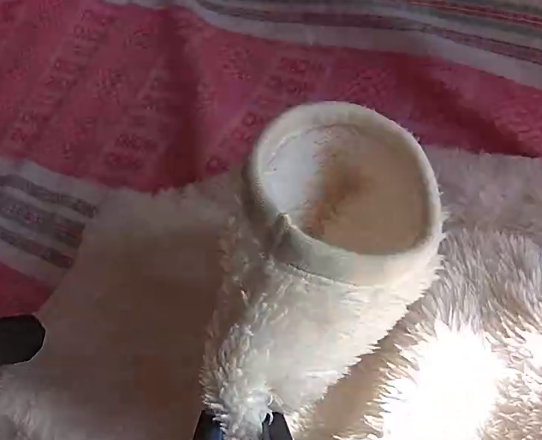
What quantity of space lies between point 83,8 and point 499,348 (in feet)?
1.478

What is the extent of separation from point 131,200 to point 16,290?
0.127 metres

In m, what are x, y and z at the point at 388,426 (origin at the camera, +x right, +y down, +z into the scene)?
(0.035, 0.059, 0.148)

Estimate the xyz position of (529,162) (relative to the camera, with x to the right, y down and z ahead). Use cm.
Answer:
(12.2, -3.0, 23.8)

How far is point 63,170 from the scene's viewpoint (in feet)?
1.283

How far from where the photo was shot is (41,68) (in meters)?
0.442

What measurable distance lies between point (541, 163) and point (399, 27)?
14.7cm

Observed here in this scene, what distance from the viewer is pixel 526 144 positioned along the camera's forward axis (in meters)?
0.284

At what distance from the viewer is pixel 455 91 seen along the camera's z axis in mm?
312

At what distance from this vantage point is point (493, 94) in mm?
300

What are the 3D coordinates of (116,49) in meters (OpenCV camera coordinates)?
(-0.129, -0.148, 0.440)

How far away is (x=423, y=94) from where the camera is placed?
1.074ft

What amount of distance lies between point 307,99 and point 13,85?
0.263 meters

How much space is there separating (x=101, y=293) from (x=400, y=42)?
0.788ft

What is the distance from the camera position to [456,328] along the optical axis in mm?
169

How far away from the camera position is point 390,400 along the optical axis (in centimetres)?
15.2

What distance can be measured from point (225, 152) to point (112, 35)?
0.188m

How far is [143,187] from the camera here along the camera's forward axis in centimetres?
36.3
